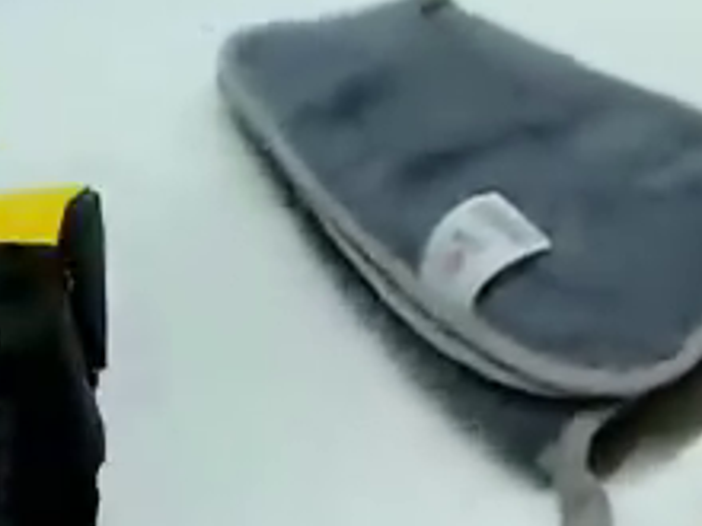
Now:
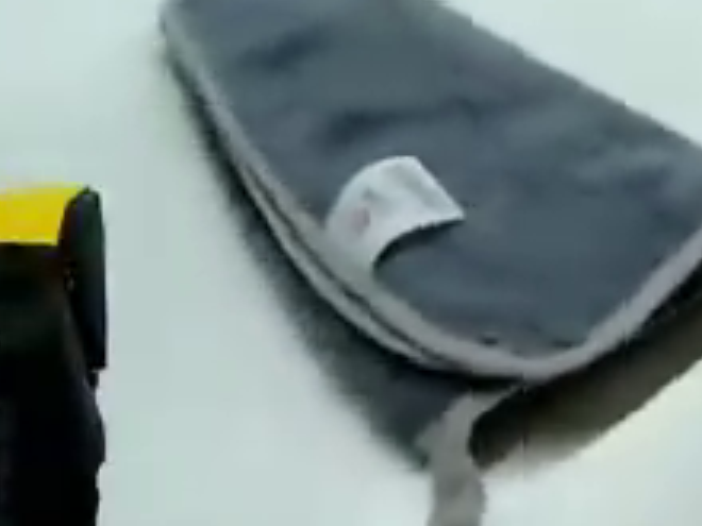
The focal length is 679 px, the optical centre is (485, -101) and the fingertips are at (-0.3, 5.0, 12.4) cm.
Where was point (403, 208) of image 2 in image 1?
[494, 245]
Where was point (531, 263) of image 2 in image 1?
[617, 280]
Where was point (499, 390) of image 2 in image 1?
[606, 407]
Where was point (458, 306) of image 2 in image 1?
[559, 333]
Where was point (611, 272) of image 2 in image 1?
[695, 279]
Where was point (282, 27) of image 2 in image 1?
[341, 72]
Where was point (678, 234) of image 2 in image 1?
out of view
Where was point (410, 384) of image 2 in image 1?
[520, 409]
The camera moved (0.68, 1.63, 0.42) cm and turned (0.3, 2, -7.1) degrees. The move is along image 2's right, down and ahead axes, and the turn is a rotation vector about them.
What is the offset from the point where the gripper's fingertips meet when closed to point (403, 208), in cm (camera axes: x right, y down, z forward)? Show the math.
Match in image 1: (494, 245)
Lens distortion: too large to triangulate
Estimated depth ≈ 20.2 cm
Right of the camera ≈ -2.6 cm
Down from the camera ≈ 10.0 cm
From the fingertips = (right, down, depth) - fingertips = (-2.6, 10.0, 20.2) - (-0.3, 5.0, 12.4) = (-2.3, 5.0, 7.8) cm
Would the fingertips close on that exact spot? no
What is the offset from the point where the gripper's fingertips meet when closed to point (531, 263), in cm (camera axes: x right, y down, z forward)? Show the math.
Match in image 1: (617, 280)
Lens distortion: too large to triangulate
Estimated depth ≈ 19.1 cm
Right of the camera ≈ 1.5 cm
Down from the camera ≈ 11.4 cm
From the fingertips = (right, down, depth) - fingertips = (1.5, 11.4, 19.1) - (-0.3, 5.0, 12.4) = (1.8, 6.4, 6.7) cm
Would the fingertips close on that exact spot? no
